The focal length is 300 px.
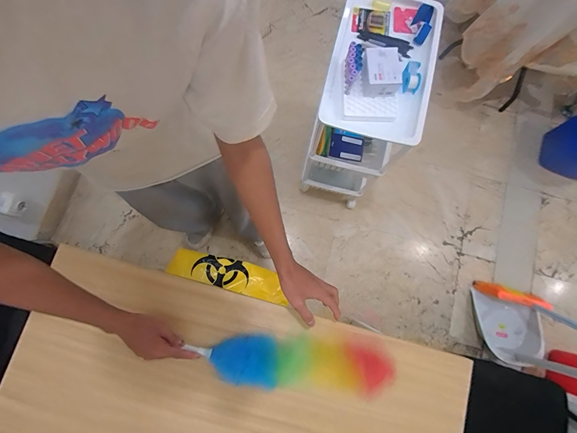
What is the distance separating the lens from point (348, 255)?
1.325 meters

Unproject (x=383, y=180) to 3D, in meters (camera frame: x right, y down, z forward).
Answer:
(0.441, -0.167, 1.384)

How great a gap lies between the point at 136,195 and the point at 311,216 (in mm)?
812

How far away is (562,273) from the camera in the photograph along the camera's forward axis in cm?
131.6

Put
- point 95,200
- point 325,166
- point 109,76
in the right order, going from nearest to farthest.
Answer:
point 109,76 < point 325,166 < point 95,200

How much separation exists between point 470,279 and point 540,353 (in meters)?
0.390

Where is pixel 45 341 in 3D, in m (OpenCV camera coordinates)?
(-0.474, 0.244, 0.576)

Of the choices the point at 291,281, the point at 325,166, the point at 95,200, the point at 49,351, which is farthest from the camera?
the point at 95,200

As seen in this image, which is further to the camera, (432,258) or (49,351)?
(432,258)

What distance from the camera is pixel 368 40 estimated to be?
0.827 meters

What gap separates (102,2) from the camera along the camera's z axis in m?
0.187

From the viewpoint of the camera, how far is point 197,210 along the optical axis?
3.186ft

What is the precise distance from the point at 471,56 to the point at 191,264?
4.488 ft

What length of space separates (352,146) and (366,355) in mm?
675

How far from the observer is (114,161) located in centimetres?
51.3

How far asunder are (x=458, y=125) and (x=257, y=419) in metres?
1.487

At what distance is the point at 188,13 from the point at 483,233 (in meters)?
1.515

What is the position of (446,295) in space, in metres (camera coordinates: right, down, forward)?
(0.693, 0.347, 1.301)

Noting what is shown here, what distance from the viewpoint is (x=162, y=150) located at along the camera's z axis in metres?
0.539

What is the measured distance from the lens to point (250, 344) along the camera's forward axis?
0.576m

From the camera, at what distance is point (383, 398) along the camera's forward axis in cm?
57.0

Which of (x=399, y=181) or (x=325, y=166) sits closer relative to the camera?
(x=325, y=166)

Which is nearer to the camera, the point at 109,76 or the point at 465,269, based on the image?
the point at 109,76
